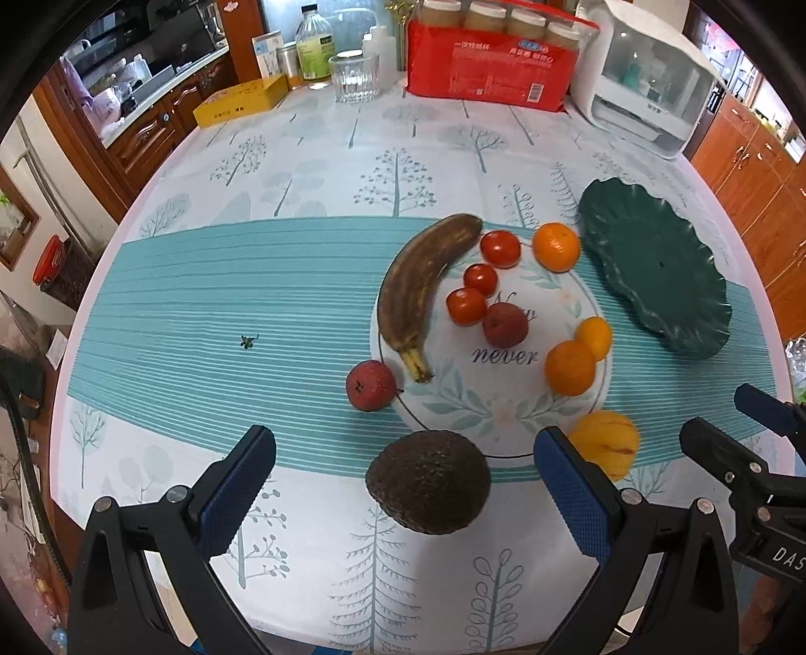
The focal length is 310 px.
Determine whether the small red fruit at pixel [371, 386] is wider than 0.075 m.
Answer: No
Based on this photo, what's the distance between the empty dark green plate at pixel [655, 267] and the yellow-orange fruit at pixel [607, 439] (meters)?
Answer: 0.231
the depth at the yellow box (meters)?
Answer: 0.388
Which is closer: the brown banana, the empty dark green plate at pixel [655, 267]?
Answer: brown banana
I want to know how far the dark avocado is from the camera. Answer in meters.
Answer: 0.137
